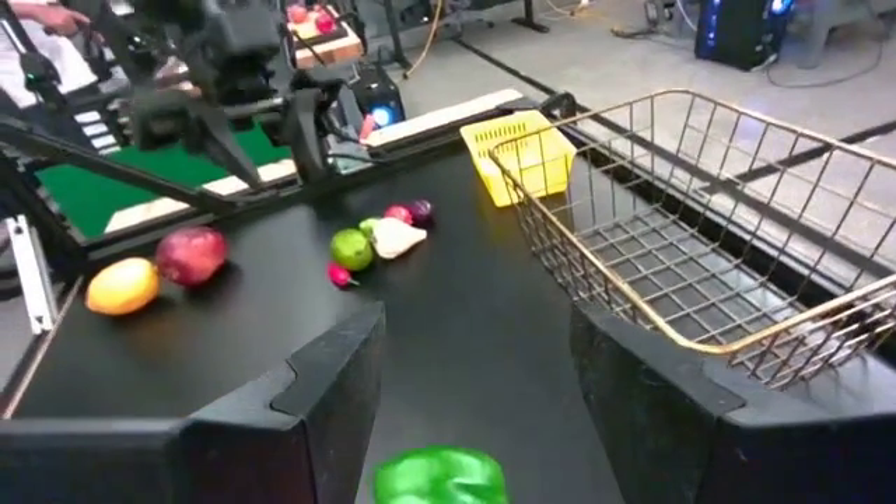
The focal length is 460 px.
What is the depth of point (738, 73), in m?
2.62
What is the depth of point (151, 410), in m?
0.41
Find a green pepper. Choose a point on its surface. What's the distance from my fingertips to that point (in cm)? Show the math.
Where the fingertips would meet: at (490, 327), depth ≈ 10.9 cm
Green pepper: at (437, 475), depth ≈ 24.7 cm
Forward = object depth - fingertip depth = 24.7 - 10.9 = 13.8 cm
Right of the fingertips ≈ -1.5 cm
Down from the fingertips ≈ 10.4 cm
Total distance = √(forward² + right² + down²) = √(13.8² + (-1.5)² + 10.4²) = 17.3 cm
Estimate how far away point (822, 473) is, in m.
0.04
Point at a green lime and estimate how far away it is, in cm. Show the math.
Location: (350, 245)
Edges: (342, 231), (360, 269)
Apparent span = √((360 - 342)² + (269 - 231)²) = 42 px
Real span ≈ 4.8 cm
Distance = focal length × real span / apparent span = 460 × 4.8 / 42 = 52.6 cm
